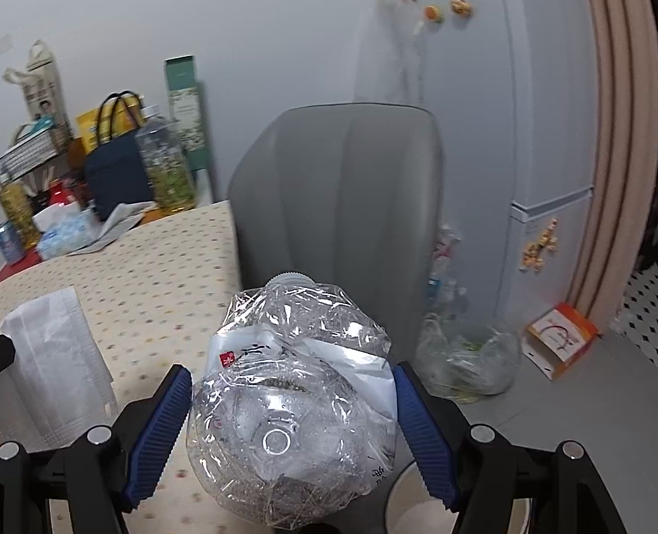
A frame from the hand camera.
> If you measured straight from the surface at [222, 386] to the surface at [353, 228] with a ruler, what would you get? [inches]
19.9 in
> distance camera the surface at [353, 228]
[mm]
591 mm
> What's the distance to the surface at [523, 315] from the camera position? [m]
1.045 m
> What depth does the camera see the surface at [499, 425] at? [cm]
89.6 cm
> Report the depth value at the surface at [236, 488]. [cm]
9.4 cm
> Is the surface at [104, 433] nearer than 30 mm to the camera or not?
no
